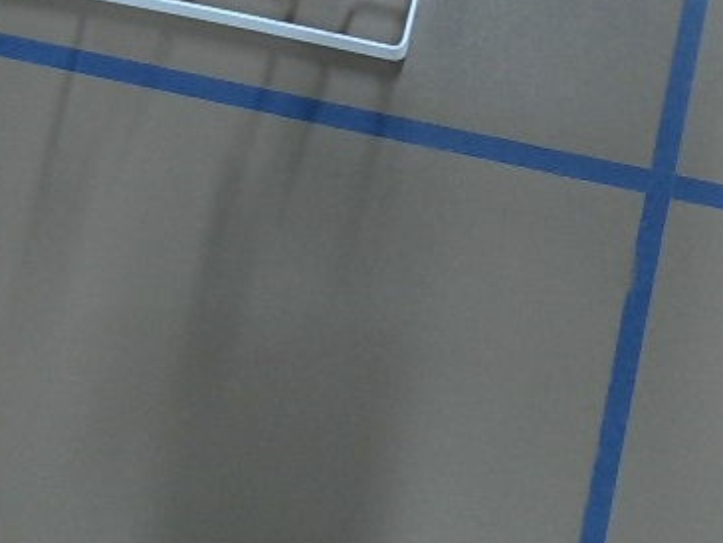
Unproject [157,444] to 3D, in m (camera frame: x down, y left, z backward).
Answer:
(0.069, 0.081, -0.372)

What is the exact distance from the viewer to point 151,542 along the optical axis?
37.0cm

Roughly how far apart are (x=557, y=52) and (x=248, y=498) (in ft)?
0.72

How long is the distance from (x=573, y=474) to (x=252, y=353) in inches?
5.33

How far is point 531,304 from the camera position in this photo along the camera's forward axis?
36.6 cm

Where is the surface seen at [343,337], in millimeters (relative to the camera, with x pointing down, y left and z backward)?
(27, 7, -370)

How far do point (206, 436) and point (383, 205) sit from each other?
116 mm

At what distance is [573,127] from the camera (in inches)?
14.56

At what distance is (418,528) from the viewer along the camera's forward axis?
0.36 metres

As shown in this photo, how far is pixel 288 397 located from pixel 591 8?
20.2cm

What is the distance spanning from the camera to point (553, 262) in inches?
14.44

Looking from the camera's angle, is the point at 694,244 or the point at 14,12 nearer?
the point at 694,244

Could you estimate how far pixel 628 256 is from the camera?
0.36m

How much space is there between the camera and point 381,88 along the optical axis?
376mm

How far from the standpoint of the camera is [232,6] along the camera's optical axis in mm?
382

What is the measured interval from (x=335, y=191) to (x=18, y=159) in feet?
0.44

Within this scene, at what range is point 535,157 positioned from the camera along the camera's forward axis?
0.37m

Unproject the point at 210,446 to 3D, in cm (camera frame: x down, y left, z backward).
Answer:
(6.9, 6.0, -37.1)

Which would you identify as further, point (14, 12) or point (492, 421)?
point (14, 12)

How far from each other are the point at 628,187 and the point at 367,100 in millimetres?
113
